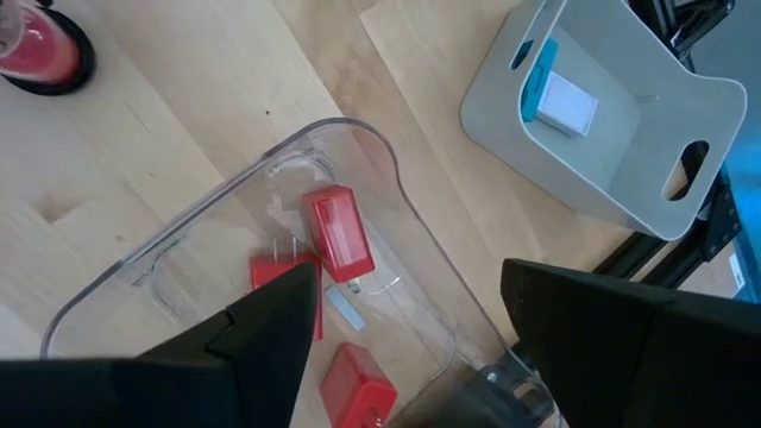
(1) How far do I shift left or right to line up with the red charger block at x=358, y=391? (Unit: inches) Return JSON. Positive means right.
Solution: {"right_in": -0.9}
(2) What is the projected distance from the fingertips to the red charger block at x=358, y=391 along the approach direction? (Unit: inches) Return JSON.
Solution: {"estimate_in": 3.8}
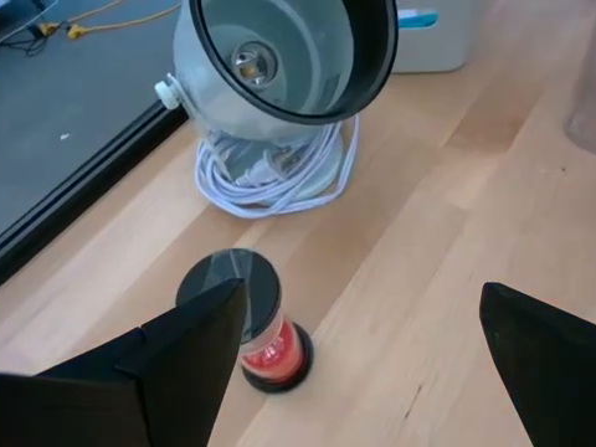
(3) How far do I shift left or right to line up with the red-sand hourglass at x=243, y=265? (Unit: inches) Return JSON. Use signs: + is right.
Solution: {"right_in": -1.9}
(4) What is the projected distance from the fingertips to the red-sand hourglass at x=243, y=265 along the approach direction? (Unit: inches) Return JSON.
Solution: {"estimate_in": 2.8}
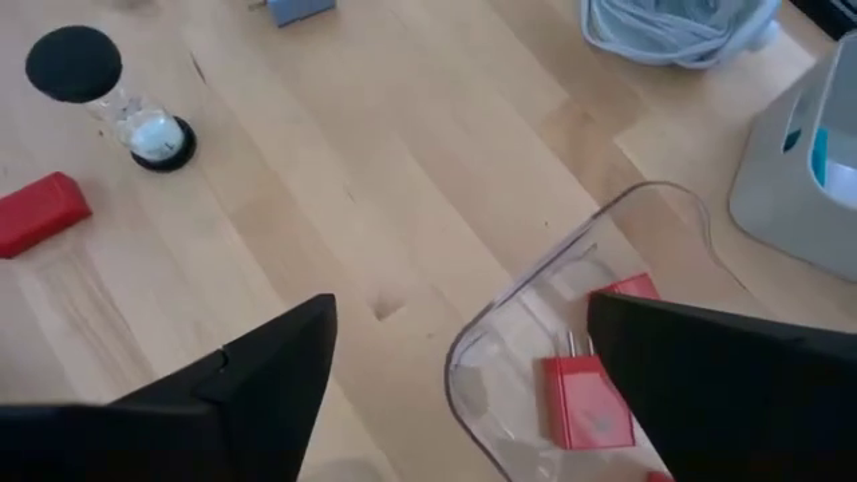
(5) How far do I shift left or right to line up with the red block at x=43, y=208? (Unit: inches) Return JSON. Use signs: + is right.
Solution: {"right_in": -10.9}
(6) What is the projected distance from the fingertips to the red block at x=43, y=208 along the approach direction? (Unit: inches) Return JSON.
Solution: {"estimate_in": 7.5}
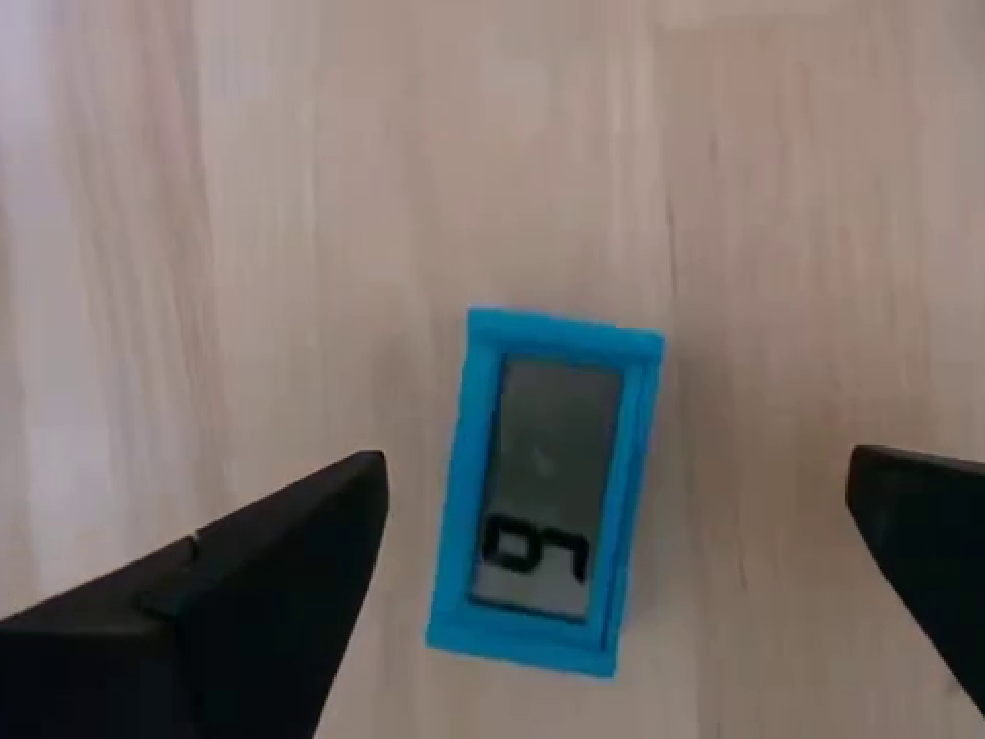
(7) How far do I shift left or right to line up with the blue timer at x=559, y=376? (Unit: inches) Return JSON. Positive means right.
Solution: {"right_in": -0.5}
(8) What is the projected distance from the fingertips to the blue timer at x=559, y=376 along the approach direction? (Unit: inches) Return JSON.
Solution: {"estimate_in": 0.8}
